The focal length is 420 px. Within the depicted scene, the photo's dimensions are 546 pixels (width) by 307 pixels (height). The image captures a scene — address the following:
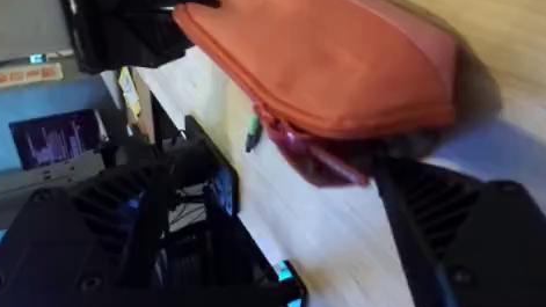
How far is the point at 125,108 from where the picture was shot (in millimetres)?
2260

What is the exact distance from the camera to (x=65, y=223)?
0.128 m

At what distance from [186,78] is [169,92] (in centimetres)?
12.8

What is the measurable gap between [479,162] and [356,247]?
14.7cm

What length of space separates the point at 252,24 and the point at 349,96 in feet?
0.326

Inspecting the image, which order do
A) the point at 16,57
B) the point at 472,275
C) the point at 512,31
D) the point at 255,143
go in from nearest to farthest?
the point at 472,275, the point at 512,31, the point at 16,57, the point at 255,143

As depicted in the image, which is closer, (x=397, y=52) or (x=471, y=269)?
(x=471, y=269)

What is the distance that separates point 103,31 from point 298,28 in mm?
192

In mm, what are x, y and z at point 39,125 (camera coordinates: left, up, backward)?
(1120, 135, -2035)

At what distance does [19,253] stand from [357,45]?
165mm

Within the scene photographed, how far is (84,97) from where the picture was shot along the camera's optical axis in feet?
10.398

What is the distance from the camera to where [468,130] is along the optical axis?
0.723 feet

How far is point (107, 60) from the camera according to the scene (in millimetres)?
358

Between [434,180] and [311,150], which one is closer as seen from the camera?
[434,180]

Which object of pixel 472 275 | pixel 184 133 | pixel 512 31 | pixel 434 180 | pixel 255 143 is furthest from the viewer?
pixel 184 133

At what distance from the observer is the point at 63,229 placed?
126 millimetres

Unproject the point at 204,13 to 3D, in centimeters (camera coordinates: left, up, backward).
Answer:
(4.8, 9.9, -29.3)

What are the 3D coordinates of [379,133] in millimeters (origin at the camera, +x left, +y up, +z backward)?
(-49, 9, -193)

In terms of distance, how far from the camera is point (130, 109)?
205.4 centimetres

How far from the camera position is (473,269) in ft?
0.357

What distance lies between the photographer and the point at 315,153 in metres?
0.204

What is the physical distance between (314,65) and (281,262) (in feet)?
1.025

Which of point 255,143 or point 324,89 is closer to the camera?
point 324,89
